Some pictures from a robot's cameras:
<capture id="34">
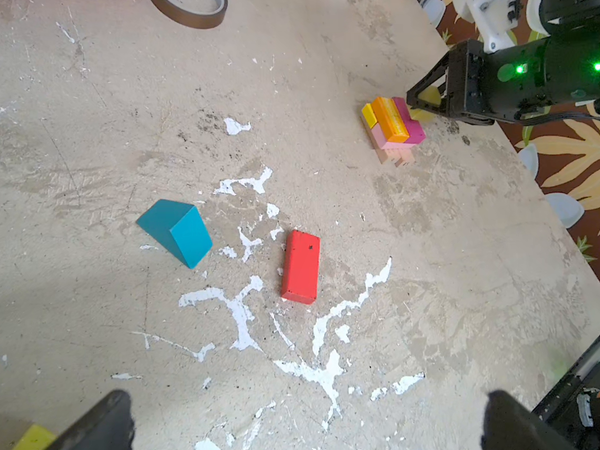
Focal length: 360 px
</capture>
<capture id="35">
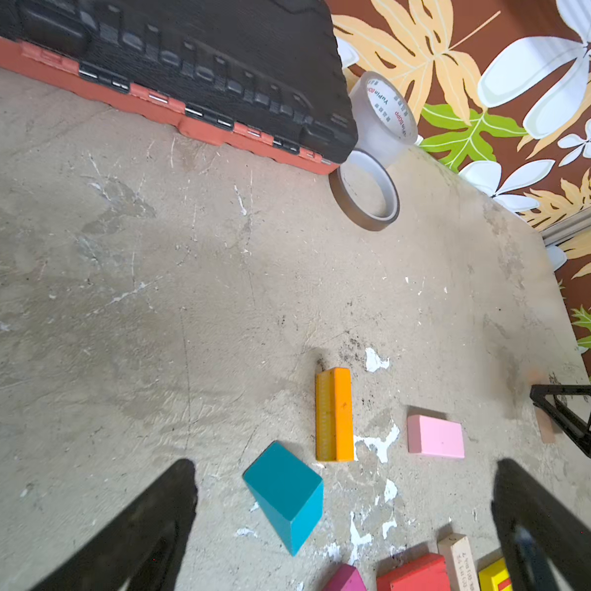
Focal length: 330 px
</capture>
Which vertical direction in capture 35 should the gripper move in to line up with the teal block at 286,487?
down
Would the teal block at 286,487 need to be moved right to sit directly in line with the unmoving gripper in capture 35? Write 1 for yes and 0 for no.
1
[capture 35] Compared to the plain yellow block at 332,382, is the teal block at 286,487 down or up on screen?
down
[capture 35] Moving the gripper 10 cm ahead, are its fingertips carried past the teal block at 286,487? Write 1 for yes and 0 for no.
1
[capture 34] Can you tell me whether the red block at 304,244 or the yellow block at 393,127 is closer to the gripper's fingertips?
red block
